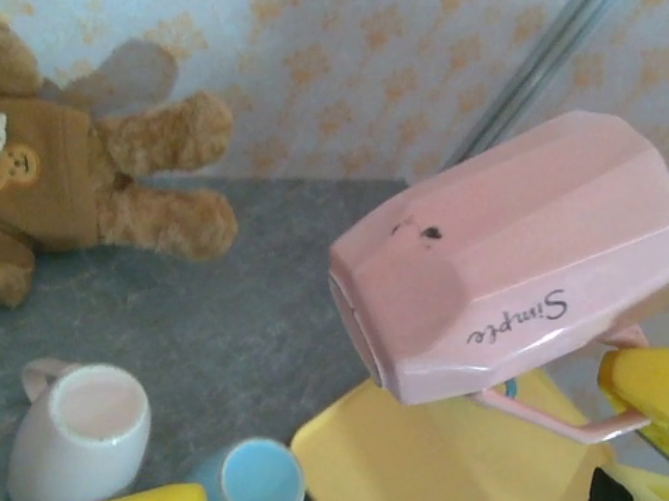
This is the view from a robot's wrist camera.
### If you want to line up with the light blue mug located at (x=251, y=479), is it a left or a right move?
Left

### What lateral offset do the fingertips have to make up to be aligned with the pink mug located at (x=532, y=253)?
Right by 4.1cm

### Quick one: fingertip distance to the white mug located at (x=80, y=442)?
27.9cm

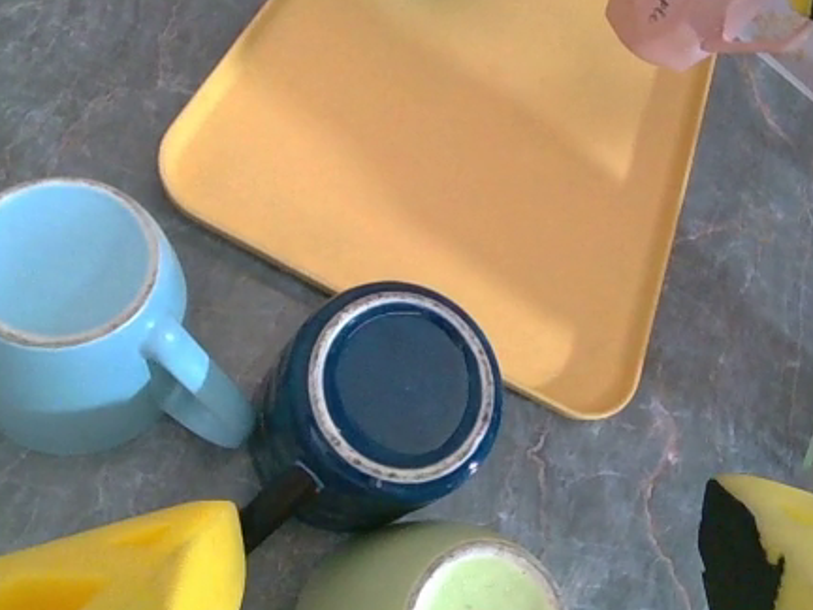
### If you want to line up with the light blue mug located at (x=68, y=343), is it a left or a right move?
Left

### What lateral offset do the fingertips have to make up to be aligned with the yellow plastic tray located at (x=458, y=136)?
Left by 0.7cm

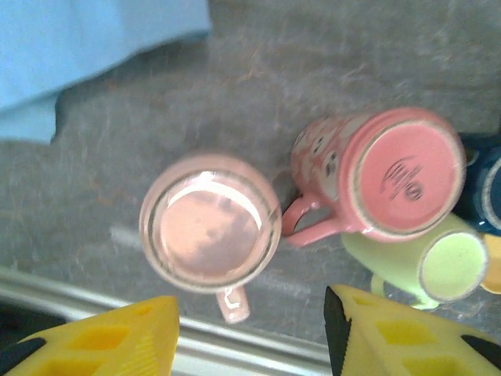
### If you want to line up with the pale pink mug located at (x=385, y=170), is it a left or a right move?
Right

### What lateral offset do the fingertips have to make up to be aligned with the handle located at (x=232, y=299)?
Left by 1.2cm

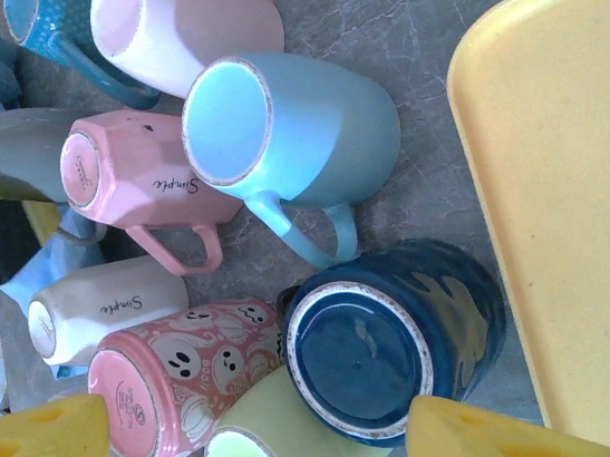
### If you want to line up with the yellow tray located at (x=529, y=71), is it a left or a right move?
Right

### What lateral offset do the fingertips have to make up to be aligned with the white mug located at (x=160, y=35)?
Left by 5.3cm

